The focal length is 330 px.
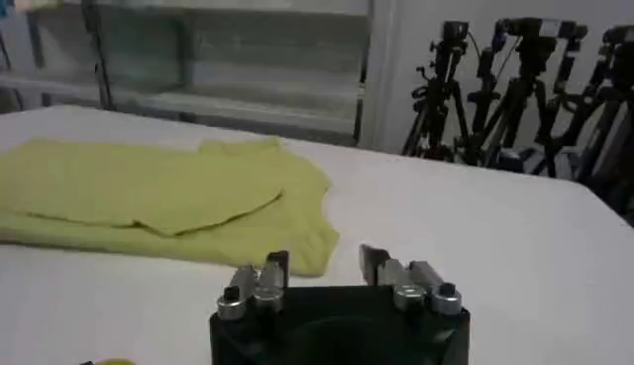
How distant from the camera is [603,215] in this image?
0.46 m

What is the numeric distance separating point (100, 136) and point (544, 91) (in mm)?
1262

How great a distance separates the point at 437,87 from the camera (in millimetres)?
1102

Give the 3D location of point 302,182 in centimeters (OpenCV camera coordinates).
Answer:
(-2.7, -1.0, 49.1)

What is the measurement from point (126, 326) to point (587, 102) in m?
1.45

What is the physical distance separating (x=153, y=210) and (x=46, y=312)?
15.5cm

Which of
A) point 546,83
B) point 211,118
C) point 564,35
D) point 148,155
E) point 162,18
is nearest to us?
point 148,155

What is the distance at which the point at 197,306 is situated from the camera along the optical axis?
0.866 feet

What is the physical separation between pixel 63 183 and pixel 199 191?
184mm

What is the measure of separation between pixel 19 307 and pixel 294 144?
0.49m

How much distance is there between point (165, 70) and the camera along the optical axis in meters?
1.45

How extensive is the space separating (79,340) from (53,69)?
211.6 centimetres

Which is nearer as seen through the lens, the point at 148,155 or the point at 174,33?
the point at 148,155

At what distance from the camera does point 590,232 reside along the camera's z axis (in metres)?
0.41

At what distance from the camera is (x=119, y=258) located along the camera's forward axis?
312 millimetres

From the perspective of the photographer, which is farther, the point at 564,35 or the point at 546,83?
the point at 546,83

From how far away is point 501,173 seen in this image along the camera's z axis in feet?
1.91

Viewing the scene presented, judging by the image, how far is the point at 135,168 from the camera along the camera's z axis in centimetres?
49.9

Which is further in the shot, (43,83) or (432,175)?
(43,83)

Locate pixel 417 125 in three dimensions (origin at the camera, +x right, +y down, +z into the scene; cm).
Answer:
(33.4, -21.9, 113.2)

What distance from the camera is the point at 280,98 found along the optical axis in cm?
138.8

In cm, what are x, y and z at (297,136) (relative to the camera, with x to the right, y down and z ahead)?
(-10.7, -24.2, 151.9)

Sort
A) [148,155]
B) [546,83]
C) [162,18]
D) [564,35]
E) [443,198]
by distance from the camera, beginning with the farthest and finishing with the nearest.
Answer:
[162,18], [546,83], [564,35], [148,155], [443,198]
